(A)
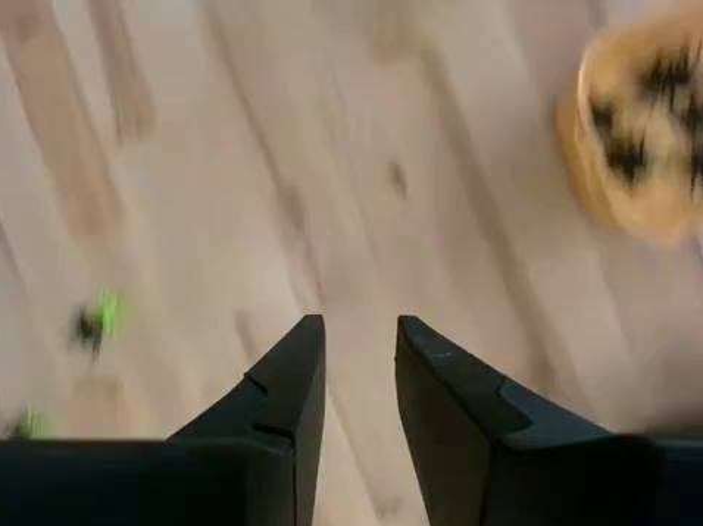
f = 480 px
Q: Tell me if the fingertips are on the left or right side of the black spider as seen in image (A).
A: left
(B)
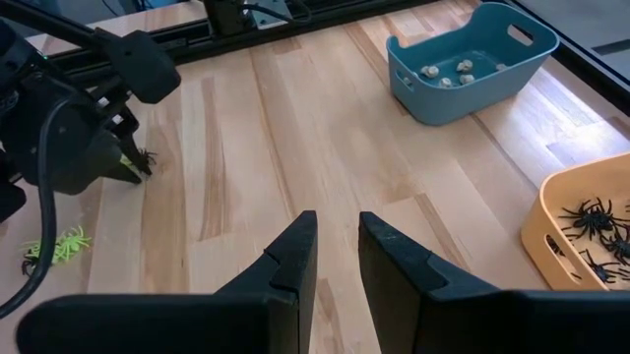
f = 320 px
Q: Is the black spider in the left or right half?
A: right
